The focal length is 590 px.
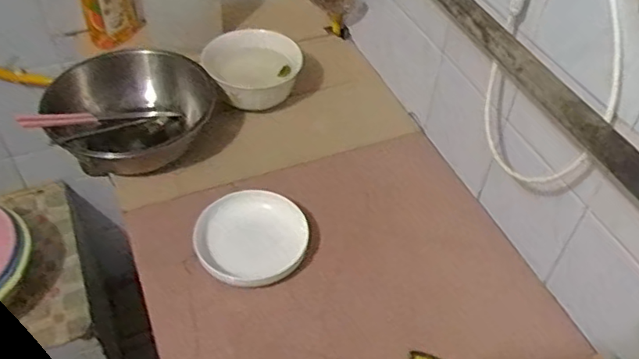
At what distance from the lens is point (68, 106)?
83.1cm

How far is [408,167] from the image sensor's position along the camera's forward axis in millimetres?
910

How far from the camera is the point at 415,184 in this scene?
2.887ft

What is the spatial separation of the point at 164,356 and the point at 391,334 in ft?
0.856

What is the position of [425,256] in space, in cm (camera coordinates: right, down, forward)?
(14.2, 10.3, 78.9)

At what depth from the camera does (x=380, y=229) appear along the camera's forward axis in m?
0.809

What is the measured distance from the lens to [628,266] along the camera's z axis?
24.32 inches

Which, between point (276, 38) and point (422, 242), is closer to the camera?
point (422, 242)

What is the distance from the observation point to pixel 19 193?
1.233 m

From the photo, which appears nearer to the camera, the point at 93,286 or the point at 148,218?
the point at 148,218

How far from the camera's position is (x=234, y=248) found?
0.770 m

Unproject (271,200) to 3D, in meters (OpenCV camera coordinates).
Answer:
(-0.064, 0.027, 0.779)

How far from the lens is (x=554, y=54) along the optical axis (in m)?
0.626

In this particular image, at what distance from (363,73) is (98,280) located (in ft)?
2.950

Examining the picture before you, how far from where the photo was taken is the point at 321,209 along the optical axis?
821 mm

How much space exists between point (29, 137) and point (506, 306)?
0.919 meters

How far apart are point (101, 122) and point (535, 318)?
64.2 centimetres

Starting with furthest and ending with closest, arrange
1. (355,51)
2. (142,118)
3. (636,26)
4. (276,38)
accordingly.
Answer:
(355,51) > (276,38) > (142,118) > (636,26)

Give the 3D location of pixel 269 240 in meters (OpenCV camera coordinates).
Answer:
(-0.064, 0.080, 0.766)

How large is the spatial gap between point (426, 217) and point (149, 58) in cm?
48.2

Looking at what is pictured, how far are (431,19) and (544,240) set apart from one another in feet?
1.206

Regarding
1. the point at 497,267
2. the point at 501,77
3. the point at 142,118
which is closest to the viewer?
the point at 501,77

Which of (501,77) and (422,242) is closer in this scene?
(501,77)
